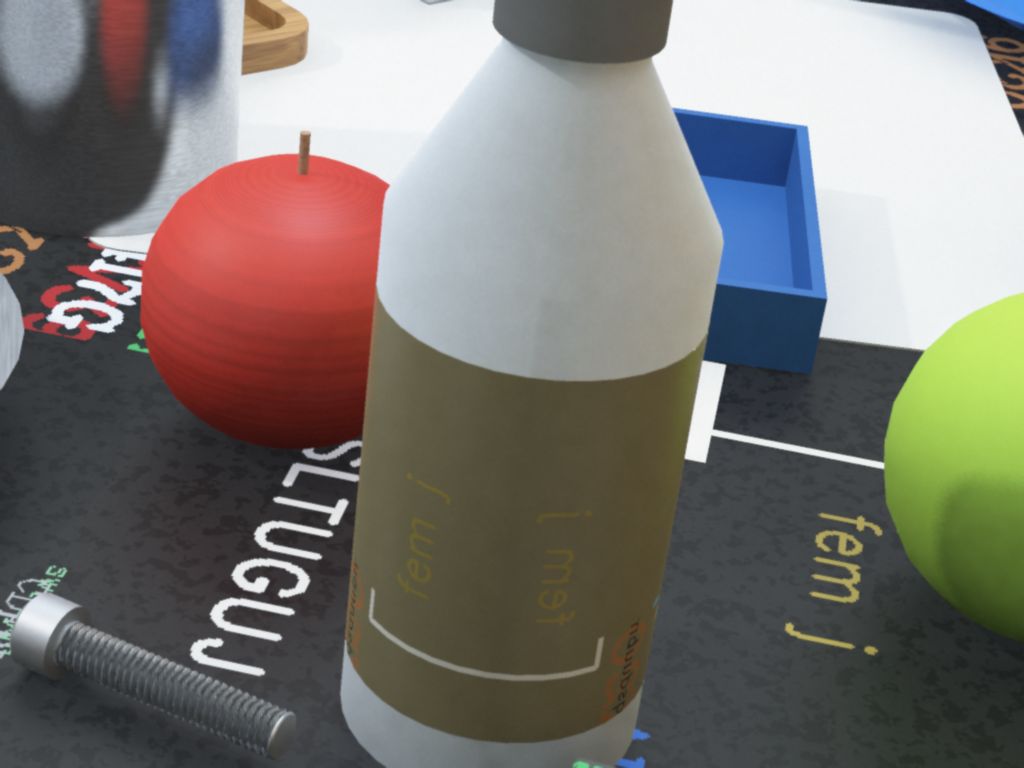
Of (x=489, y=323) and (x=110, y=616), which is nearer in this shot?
(x=489, y=323)

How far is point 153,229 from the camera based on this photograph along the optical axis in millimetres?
582

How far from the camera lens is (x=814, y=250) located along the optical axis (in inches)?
22.33

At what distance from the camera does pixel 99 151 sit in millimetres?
563

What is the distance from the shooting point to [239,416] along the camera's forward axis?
466 mm

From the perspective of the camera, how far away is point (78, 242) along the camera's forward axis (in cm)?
57.4

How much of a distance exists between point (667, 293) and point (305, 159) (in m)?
0.148

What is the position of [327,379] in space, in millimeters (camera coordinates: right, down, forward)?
(-42, -1, 458)

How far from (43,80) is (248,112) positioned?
0.120 meters

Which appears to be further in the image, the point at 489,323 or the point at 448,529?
the point at 448,529

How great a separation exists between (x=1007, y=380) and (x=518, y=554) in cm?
12.3

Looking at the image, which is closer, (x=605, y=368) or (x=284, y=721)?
(x=605, y=368)

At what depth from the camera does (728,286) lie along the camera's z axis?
543mm

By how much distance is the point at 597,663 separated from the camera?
0.382 m

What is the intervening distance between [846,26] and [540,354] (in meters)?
0.497

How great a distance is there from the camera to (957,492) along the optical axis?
0.426 meters

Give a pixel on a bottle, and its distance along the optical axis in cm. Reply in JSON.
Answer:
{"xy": [529, 401], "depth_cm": 34.7}

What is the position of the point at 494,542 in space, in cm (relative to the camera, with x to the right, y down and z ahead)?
(-0.3, 2.8, 36.3)
